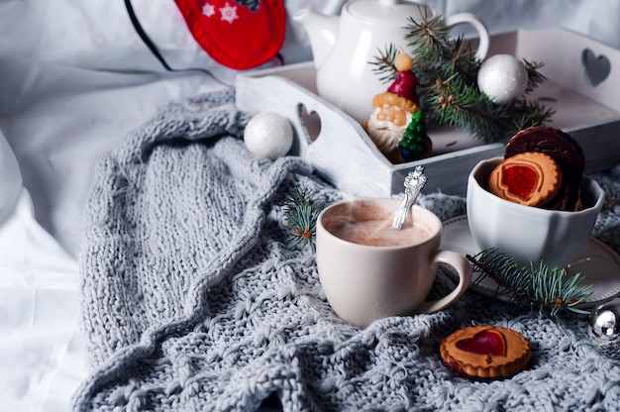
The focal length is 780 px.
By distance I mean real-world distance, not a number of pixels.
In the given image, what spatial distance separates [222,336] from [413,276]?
18 centimetres

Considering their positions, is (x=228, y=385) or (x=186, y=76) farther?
(x=186, y=76)

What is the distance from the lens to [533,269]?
2.35ft

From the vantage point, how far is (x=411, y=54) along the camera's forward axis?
100 cm

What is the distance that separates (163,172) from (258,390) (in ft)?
1.53

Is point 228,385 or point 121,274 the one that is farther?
point 121,274

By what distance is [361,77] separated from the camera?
1015 mm

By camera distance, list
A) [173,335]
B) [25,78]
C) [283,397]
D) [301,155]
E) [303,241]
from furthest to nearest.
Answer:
[25,78] > [301,155] > [303,241] > [173,335] > [283,397]

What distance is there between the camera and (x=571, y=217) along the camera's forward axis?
2.28 feet

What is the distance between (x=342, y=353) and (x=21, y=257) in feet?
1.31

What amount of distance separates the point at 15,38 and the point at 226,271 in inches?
26.5

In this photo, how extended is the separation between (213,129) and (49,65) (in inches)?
14.0

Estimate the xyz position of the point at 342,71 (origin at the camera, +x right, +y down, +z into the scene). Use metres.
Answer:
(0.04, -0.18, 1.03)

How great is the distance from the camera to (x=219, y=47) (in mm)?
1286

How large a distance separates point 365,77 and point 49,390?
56 centimetres

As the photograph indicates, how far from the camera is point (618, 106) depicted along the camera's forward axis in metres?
1.14

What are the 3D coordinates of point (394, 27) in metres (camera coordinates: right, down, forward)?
(0.11, -0.22, 0.98)

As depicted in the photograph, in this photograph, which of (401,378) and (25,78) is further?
(25,78)

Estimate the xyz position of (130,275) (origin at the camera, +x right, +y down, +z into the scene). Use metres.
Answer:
(-0.18, 0.07, 0.78)

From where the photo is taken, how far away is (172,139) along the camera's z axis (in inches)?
41.6

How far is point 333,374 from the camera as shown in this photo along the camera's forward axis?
0.63 meters

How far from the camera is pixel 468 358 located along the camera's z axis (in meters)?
0.64

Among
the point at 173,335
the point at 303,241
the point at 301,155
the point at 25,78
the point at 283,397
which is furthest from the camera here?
the point at 25,78
